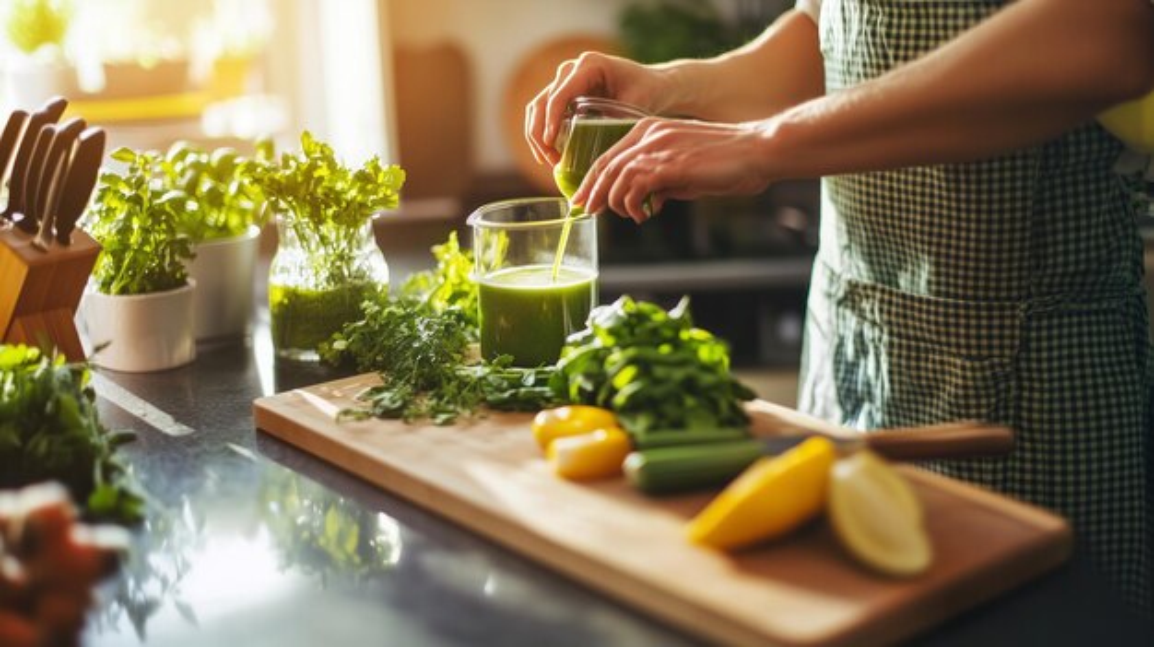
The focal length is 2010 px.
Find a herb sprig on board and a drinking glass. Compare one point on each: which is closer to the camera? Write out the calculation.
Herb sprig on board: pixel (651, 369), depth ≈ 144.3 cm
Drinking glass: pixel (533, 277), depth ≈ 166.0 cm
Comparison: 144.3 < 166.0
Answer: herb sprig on board
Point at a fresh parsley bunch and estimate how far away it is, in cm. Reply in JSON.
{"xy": [432, 351], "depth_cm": 163.5}
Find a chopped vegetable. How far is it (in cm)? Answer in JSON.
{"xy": [767, 498], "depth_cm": 127.8}
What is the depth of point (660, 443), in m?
1.392
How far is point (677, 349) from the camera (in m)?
1.482
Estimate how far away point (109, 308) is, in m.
1.774
